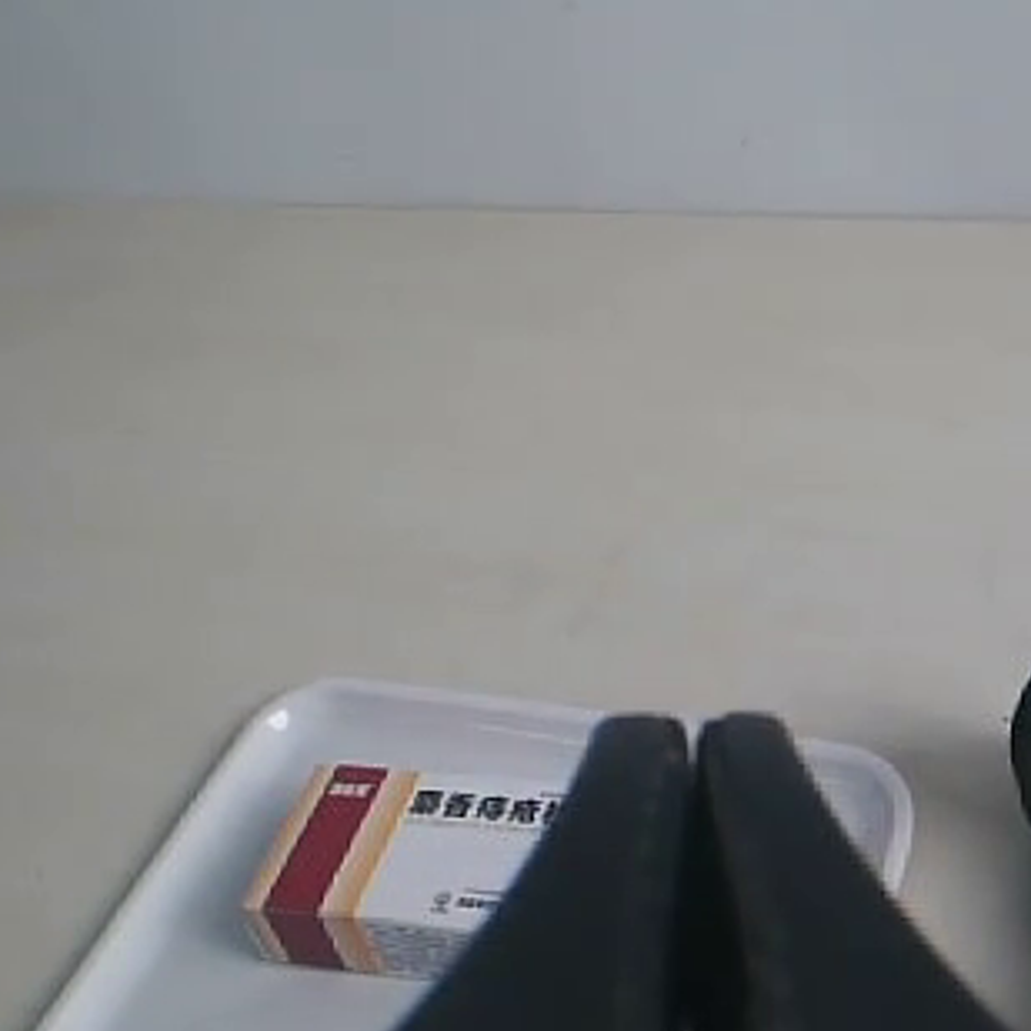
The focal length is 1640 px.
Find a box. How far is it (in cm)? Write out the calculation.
Location: (388, 869)
Edge pixels: (387, 975), (412, 773)
Size in the image = √((412 - 387)² + (975 - 773)²) = 204 px
Actual size ≈ 6.3 cm
Depth = focal length × actual size / size in the image = 1640 × 6.3 / 204 = 50.6 cm
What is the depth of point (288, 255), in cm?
92.6
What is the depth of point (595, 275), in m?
0.84
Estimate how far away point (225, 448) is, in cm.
78.8
